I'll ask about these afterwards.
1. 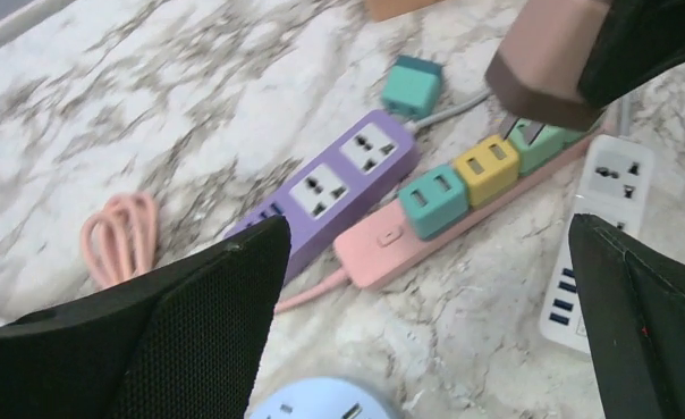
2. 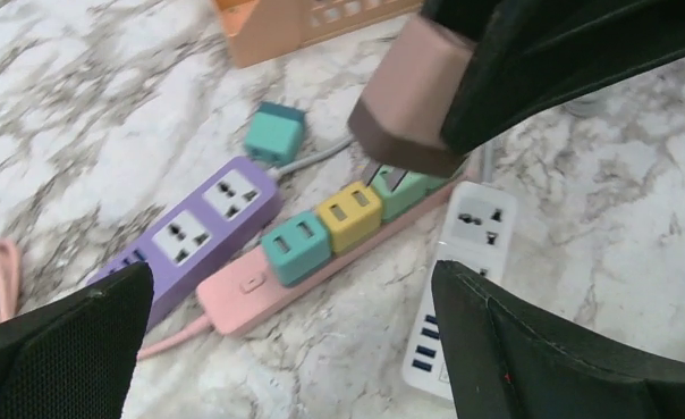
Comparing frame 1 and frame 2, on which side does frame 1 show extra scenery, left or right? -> left
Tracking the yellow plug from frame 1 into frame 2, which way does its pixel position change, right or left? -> left
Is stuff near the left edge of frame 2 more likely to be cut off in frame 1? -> no
